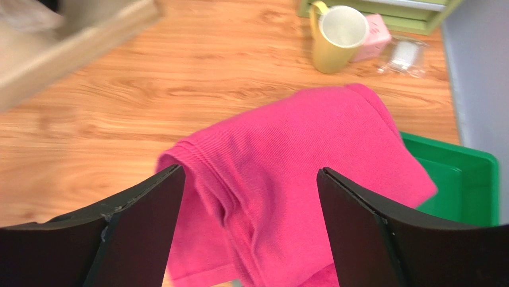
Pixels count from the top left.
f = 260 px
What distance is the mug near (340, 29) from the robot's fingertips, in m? I'd put it at 0.384 meters.
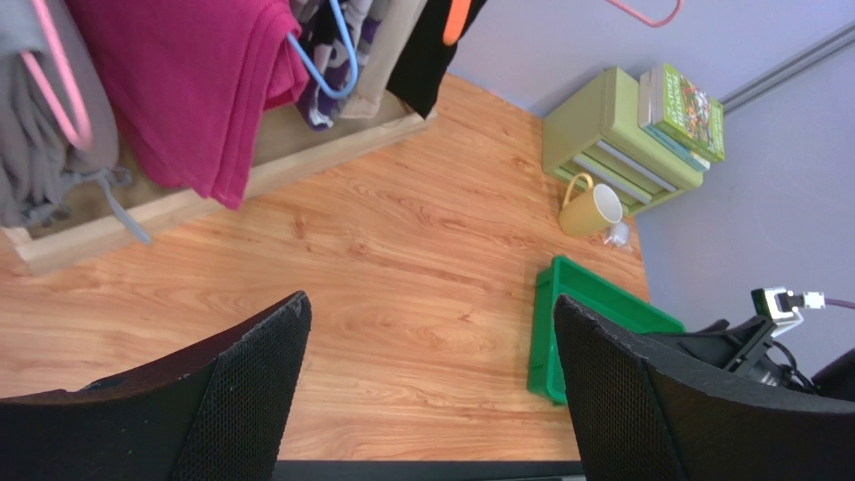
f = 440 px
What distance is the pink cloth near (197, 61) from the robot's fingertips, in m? I'd put it at 0.276 meters.
